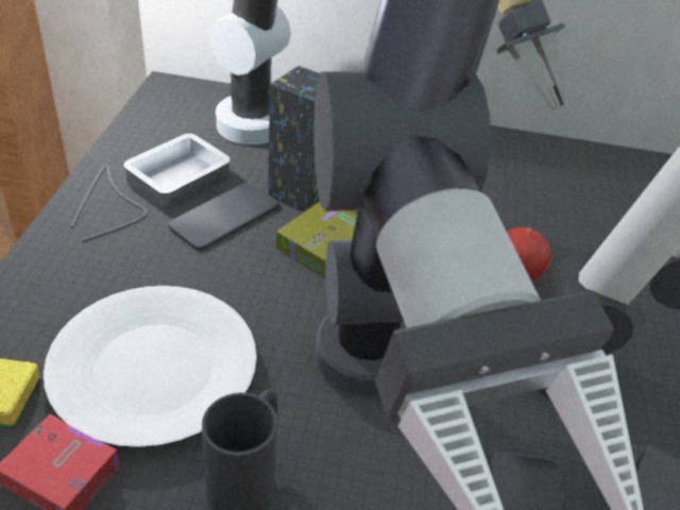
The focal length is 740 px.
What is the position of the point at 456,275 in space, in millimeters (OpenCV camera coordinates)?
(61, 11, 388)

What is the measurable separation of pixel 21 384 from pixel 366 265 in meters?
0.379

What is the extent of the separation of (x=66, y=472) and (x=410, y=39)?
51.4cm

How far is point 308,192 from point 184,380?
1.102ft

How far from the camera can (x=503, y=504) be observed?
0.729 meters

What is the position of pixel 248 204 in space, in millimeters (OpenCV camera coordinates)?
(-130, -71, 1050)

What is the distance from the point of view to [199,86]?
1.299 m

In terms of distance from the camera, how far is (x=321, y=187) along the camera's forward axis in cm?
49.1

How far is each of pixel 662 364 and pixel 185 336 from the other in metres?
0.568

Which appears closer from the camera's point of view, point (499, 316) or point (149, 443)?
point (499, 316)

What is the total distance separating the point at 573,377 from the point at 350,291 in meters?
0.371

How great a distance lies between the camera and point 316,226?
98.8 centimetres

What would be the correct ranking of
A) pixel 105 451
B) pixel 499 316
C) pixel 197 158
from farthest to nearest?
pixel 197 158 > pixel 105 451 > pixel 499 316

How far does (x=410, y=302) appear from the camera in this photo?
0.404 metres

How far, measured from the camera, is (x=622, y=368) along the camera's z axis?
88.4 centimetres

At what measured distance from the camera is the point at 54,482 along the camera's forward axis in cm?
68.5

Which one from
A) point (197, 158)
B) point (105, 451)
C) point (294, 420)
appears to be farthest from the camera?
point (197, 158)

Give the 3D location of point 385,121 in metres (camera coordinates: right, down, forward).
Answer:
(0.027, -0.078, 0.438)

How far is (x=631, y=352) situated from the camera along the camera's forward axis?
905mm

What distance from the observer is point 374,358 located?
81.6 cm

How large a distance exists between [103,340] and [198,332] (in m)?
0.106

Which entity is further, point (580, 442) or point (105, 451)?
point (105, 451)
